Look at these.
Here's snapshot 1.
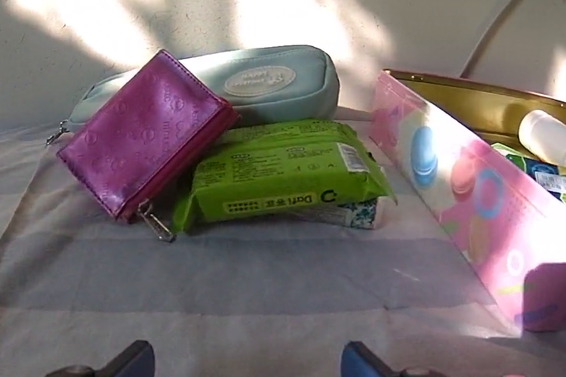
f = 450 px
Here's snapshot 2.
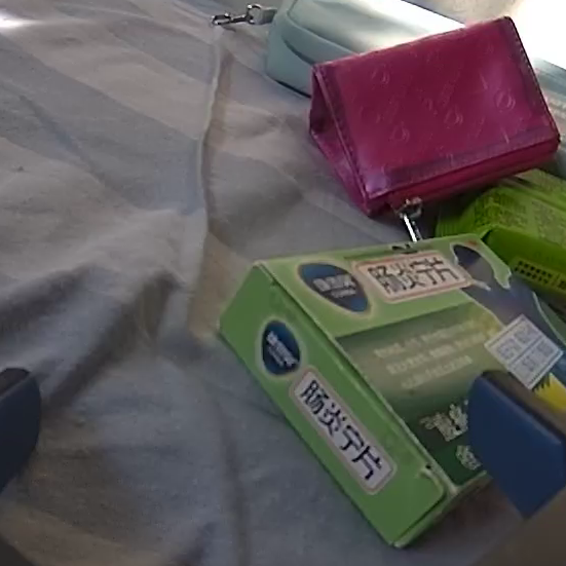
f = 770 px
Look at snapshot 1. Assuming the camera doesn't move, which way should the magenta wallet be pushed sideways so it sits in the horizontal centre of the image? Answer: right
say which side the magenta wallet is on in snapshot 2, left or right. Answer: right
